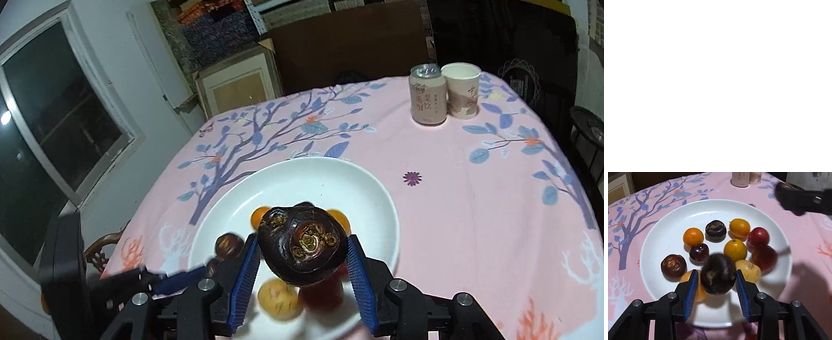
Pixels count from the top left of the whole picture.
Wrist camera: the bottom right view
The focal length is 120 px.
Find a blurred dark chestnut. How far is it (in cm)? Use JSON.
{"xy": [718, 277], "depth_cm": 10.2}
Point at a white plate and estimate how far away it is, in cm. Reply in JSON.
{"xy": [714, 204], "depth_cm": 27.3}
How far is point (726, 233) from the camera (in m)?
0.227
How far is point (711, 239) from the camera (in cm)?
23.1
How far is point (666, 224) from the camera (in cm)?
23.3
